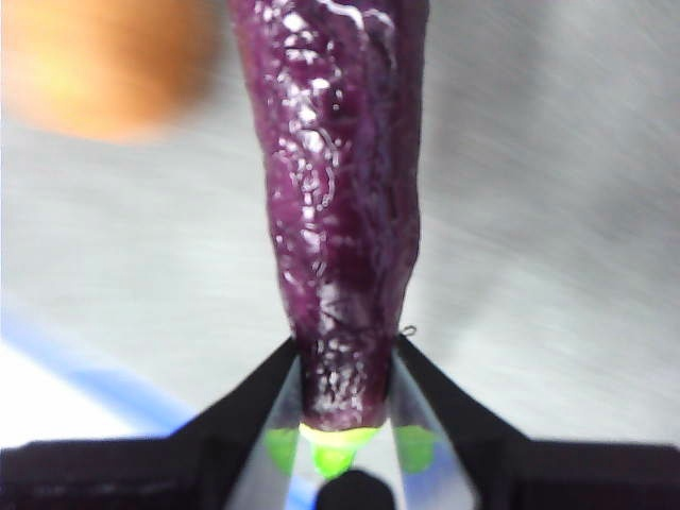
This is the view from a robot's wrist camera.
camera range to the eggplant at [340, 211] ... 9.6 cm
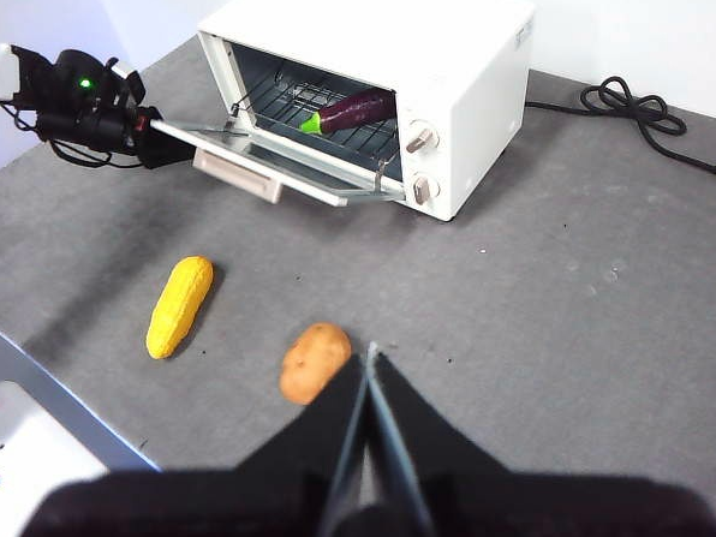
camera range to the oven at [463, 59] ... 56.1 cm
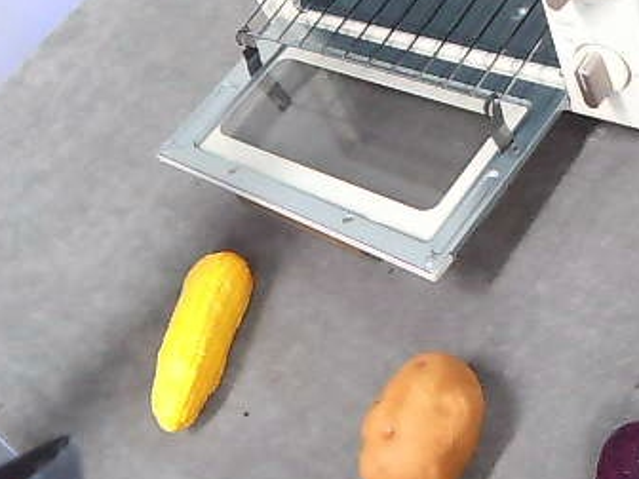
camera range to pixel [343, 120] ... 70.3 cm
